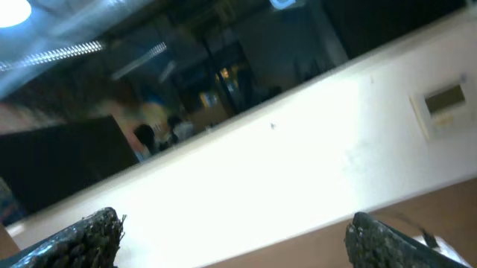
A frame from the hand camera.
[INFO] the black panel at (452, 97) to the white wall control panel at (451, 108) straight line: 27 mm
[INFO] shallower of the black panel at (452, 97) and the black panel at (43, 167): The black panel at (452, 97)
